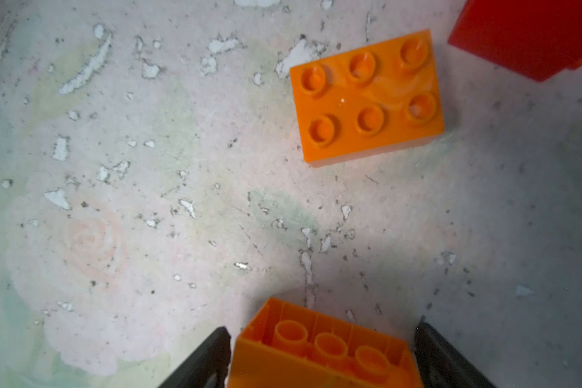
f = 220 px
> After turning the picture upside down, would the upturned orange plastic brick near (323, 362) end up nearer the top edge than the six-stud orange brick near (368, 100)?
yes
> Does a band rising from the image's bottom edge touch the upturned orange plastic brick near (323, 362) before it touches the six-stud orange brick near (368, 100)?
yes
